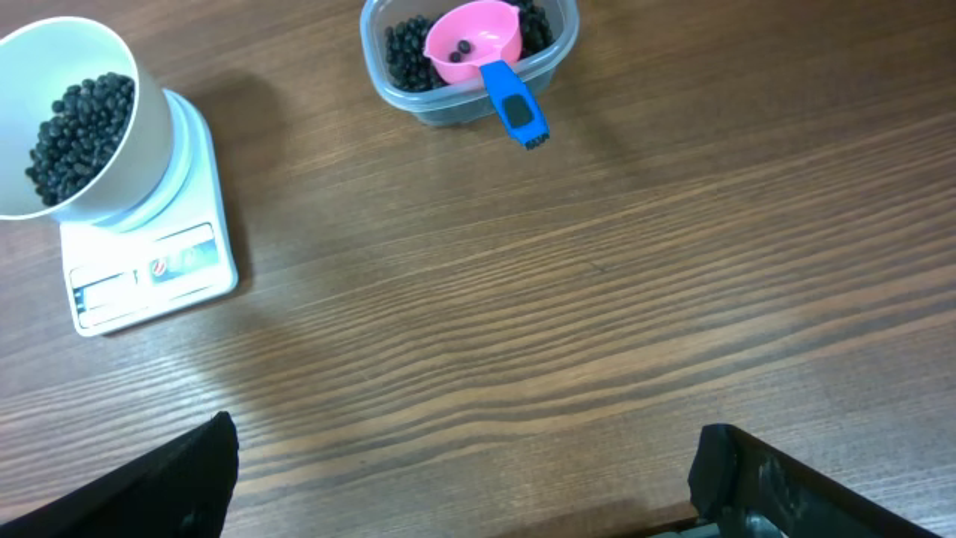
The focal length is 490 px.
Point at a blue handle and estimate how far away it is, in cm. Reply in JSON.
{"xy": [516, 105], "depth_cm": 31.9}
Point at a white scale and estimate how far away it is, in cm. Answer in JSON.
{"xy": [147, 262], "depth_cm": 41.7}
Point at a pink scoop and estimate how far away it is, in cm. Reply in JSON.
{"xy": [483, 23], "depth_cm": 39.1}
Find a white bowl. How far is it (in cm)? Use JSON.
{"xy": [61, 51], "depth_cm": 40.2}
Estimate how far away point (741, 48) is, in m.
0.403
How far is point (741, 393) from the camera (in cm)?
34.9
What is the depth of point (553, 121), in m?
0.413
